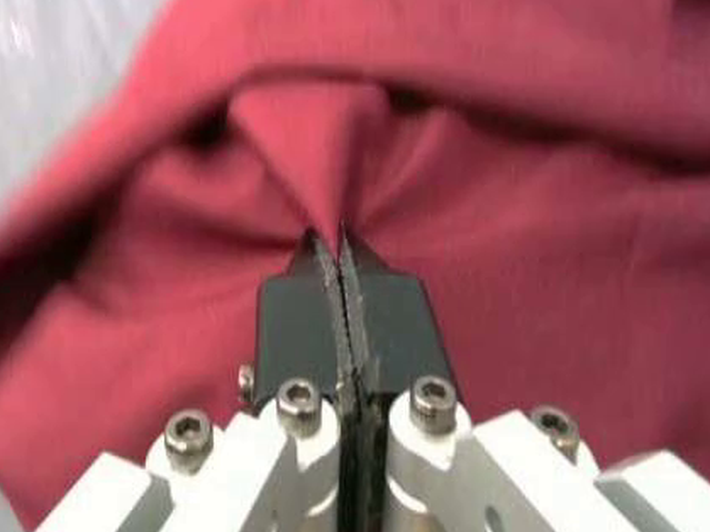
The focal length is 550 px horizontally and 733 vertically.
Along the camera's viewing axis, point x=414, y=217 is 16.7 cm out.
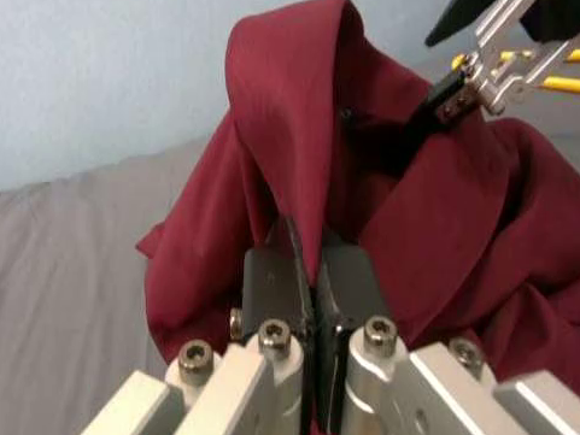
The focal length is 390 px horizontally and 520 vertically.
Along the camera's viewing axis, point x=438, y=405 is 7.2 cm out.
